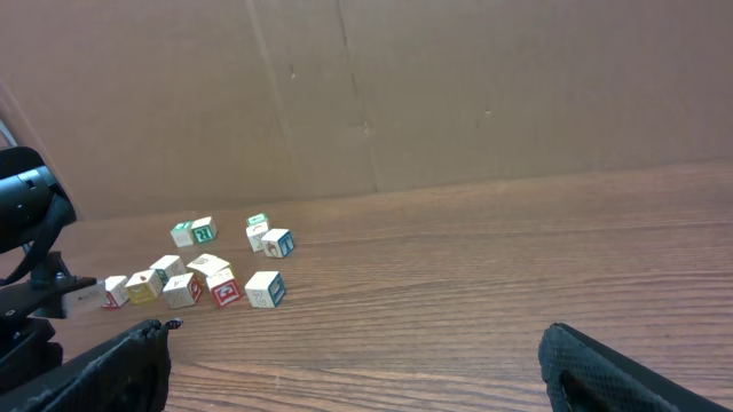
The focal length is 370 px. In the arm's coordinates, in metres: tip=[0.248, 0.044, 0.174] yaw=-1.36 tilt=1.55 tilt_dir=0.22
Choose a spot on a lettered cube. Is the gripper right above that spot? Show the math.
Lettered cube: at (222, 282)
Spot straight below the gripper: below the picture
Gap right in the picture ≈ -0.205 m
Gap up in the picture ≈ 0.284 m
Picture right, in the arm's axes = (cos(yaw), sin(yaw)) = (cos(-1.36), sin(-1.36)) = (0.209, -0.978)
Picture up, in the arm's axes = (-sin(yaw), cos(yaw)) = (0.978, 0.209)
Move = gap right × picture right + gap up × picture up = -0.205 × (0.209, -0.978) + 0.284 × (0.978, 0.209) = (0.235, 0.260) m
Target = tip + move = (0.248, 0.044) + (0.235, 0.260) = (0.483, 0.304) m
Distance to move = √(0.235² + 0.260²) = 0.350 m
Lined up (within 0.02 m)? 0.350 ≥ 0.02, so no
